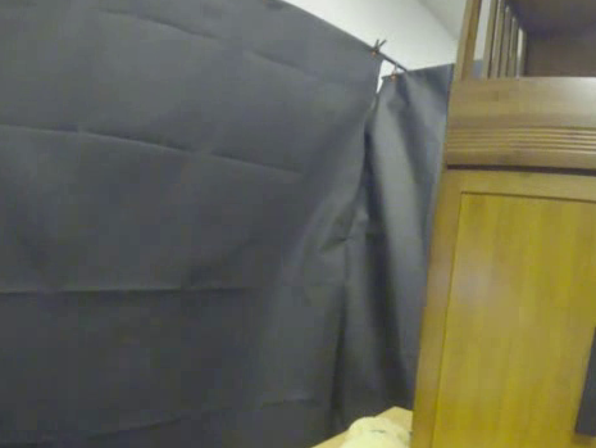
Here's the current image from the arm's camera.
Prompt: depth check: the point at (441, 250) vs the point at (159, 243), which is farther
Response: point at (159, 243)

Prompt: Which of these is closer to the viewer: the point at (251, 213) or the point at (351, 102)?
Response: point at (251, 213)

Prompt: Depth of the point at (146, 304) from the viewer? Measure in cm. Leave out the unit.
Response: 109

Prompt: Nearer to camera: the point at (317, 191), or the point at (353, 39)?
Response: point at (317, 191)

